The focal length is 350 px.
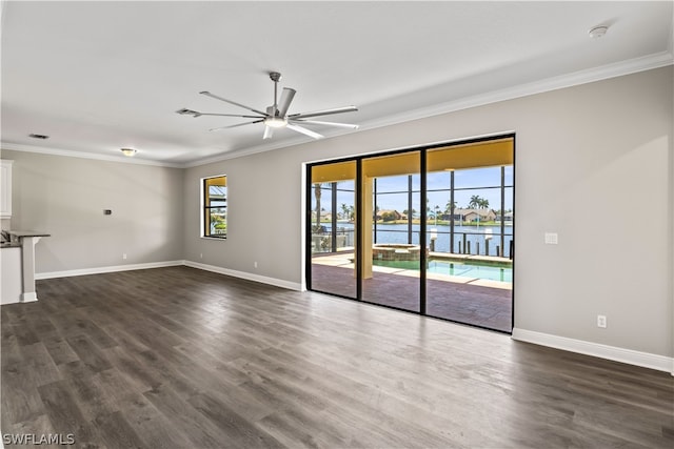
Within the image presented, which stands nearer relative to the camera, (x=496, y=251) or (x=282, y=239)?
(x=496, y=251)

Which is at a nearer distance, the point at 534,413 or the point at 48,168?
the point at 534,413

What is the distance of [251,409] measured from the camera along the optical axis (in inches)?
94.7

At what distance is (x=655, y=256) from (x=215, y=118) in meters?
5.19

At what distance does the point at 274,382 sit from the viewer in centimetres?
279

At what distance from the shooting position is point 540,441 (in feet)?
6.77

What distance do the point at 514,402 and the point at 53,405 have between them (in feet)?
10.6

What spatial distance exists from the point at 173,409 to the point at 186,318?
2.27 meters

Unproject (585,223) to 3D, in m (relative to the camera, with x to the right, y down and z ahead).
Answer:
(2.39, -0.01, 3.37)

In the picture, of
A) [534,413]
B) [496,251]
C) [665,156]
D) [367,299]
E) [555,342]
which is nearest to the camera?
[534,413]

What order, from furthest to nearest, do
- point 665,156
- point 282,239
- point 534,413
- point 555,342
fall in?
point 282,239 > point 555,342 > point 665,156 > point 534,413

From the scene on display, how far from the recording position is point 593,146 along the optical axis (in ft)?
10.9

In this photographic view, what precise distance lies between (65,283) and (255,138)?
4.63 metres

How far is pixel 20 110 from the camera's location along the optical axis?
4.55m

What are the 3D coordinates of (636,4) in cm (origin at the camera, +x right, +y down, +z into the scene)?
(196, -144, 229)

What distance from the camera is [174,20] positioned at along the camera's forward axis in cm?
246

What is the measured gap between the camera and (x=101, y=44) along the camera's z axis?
2803 mm

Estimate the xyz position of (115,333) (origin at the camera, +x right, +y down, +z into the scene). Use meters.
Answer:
(-2.48, 1.22, 3.91)

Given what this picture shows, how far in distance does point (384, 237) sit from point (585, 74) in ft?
10.1

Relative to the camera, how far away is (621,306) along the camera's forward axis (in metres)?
3.18

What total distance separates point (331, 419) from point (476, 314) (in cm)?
293

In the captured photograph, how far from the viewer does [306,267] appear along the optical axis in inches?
242

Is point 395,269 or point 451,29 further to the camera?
point 395,269
